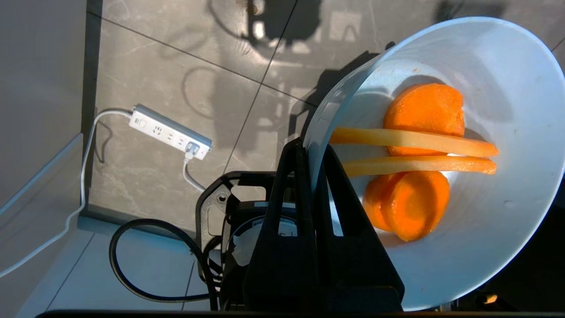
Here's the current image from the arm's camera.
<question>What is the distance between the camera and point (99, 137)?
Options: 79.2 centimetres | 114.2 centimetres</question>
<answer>79.2 centimetres</answer>
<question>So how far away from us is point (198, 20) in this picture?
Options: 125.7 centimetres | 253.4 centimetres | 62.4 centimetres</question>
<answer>62.4 centimetres</answer>
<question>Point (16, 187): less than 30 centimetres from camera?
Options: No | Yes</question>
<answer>No</answer>
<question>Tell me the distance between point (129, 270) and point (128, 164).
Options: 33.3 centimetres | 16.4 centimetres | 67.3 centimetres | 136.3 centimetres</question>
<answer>33.3 centimetres</answer>
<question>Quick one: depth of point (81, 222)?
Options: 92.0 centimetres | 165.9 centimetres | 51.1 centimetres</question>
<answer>92.0 centimetres</answer>
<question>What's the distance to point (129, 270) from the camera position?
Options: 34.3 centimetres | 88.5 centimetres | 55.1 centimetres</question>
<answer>88.5 centimetres</answer>
